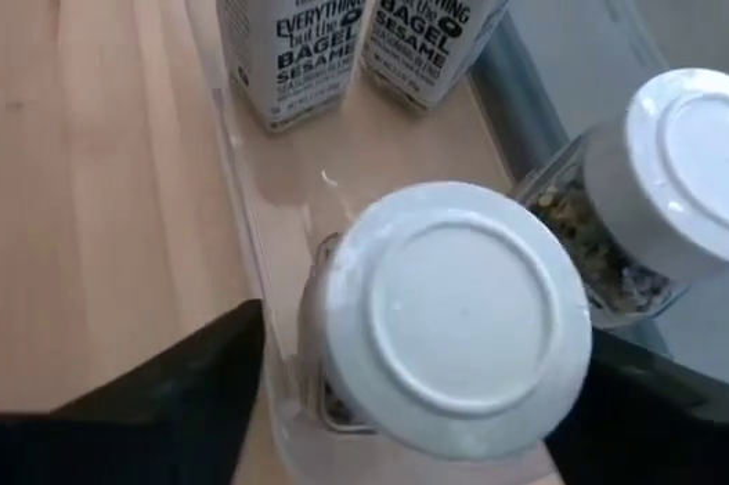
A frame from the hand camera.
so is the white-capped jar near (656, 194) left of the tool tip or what nope
